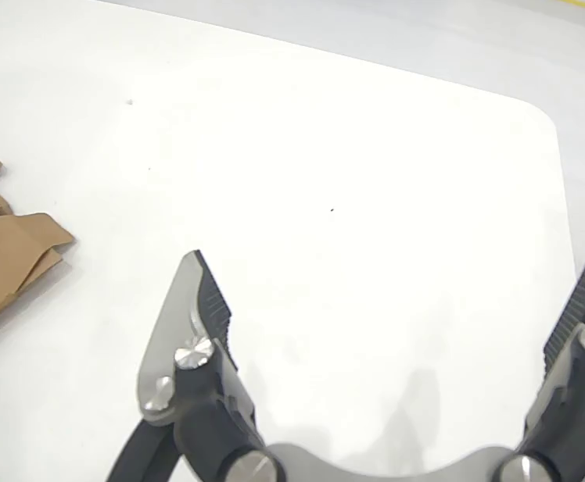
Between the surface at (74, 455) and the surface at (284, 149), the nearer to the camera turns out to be the surface at (74, 455).
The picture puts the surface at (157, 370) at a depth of 9.3 cm.
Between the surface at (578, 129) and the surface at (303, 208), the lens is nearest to the surface at (303, 208).
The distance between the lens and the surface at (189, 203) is 35.4 cm.
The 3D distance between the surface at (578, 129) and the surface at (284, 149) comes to 166.9 cm.
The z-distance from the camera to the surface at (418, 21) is 189.2 cm.
